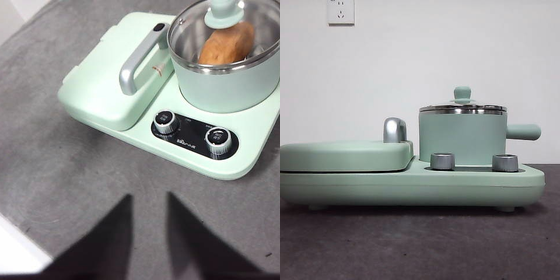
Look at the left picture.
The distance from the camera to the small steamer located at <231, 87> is 337 mm.
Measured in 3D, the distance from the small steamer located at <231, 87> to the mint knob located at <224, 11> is 92 mm.
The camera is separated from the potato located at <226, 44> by 343 mm.
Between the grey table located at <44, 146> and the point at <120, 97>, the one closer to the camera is the point at <120, 97>.
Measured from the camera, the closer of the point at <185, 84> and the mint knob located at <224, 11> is the mint knob located at <224, 11>.
